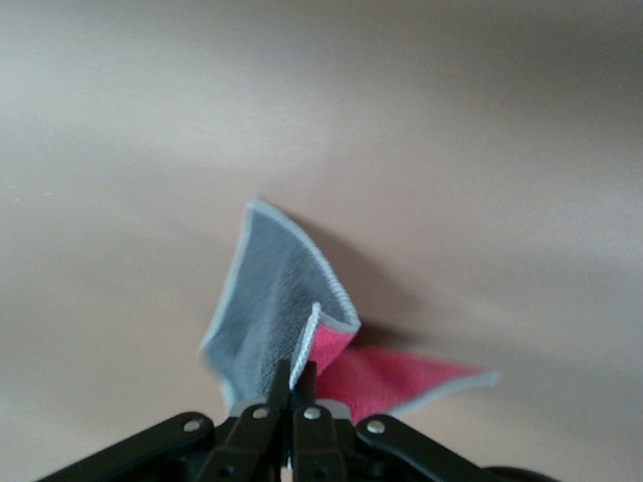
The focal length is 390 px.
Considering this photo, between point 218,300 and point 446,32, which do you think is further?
point 218,300

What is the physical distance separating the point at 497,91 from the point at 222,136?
217 mm

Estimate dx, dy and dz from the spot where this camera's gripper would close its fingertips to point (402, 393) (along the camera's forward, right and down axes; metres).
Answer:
(0.086, 0.061, 0.037)

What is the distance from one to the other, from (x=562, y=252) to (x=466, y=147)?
0.10 meters

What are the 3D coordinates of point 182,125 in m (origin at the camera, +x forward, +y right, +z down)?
(0.333, -0.122, -0.101)

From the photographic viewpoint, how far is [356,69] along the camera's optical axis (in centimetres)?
29.8

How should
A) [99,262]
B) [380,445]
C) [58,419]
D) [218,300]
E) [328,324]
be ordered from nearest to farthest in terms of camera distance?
[380,445]
[328,324]
[218,300]
[99,262]
[58,419]

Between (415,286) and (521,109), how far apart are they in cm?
15.1

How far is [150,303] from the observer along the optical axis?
1.184 ft

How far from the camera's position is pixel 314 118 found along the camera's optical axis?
1.014ft

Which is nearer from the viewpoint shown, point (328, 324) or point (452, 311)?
point (328, 324)

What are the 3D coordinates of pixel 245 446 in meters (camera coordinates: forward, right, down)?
(0.100, -0.020, 0.053)

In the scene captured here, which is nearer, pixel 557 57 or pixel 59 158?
pixel 557 57

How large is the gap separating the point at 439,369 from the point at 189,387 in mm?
227

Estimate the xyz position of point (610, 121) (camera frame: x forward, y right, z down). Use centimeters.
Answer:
(26.6, 19.8, -8.4)

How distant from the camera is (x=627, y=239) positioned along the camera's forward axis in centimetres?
27.2

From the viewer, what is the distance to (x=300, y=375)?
0.14 meters

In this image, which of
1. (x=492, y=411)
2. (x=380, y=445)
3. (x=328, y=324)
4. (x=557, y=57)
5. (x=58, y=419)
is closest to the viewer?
(x=380, y=445)

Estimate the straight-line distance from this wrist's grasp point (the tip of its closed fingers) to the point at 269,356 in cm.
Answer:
4.5

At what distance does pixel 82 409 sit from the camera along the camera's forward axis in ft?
1.29

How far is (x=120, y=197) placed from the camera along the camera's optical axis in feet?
1.16

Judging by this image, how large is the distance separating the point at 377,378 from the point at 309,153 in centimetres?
17.8

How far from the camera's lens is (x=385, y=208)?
306mm

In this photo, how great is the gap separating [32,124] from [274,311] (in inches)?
12.41

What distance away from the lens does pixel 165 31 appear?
0.33 meters

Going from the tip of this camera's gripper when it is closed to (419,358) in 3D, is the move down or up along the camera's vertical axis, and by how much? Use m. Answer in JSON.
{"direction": "down", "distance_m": 0.034}

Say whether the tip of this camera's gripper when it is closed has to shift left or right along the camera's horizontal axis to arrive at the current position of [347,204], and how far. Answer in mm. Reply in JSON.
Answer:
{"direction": "right", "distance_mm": 29}
